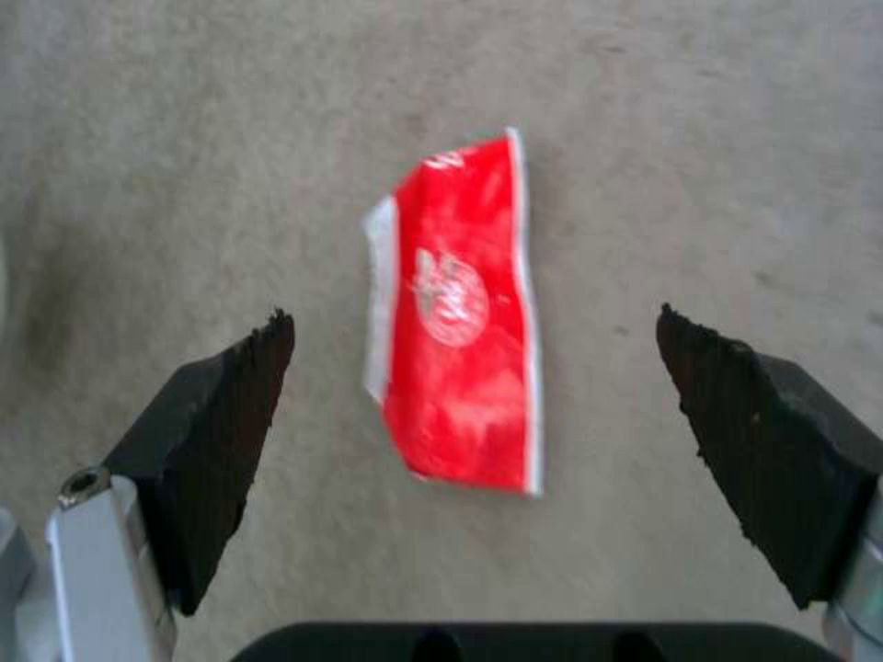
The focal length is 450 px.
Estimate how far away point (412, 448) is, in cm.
24.2
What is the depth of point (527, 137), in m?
0.287
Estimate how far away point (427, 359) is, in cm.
24.7
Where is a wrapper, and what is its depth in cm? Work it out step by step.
Position in the image: (460, 312)
Edges: (368, 317), (536, 311)
Apparent size = √((536 − 368)² + (317 − 311)²) = 168 px
Actual size ≈ 9.4 cm
Distance from the camera = focal length × actual size / apparent size = 450 × 9.4 / 168 = 25.2 cm
